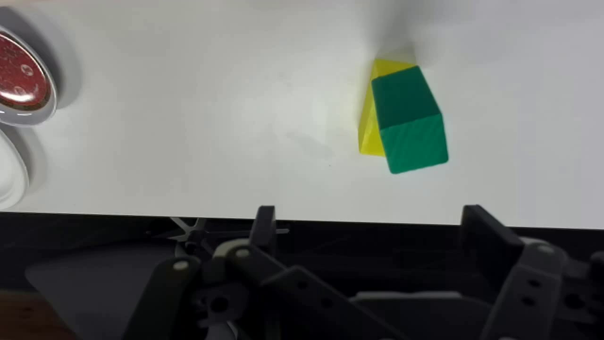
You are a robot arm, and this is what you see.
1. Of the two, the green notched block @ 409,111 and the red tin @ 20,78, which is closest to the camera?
green notched block
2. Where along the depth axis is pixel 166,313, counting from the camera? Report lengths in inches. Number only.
3.4
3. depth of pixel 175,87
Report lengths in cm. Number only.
26.1
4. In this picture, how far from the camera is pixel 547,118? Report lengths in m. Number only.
0.252
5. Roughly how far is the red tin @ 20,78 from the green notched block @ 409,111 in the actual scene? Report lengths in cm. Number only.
28.4
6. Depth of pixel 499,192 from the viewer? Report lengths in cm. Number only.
29.5
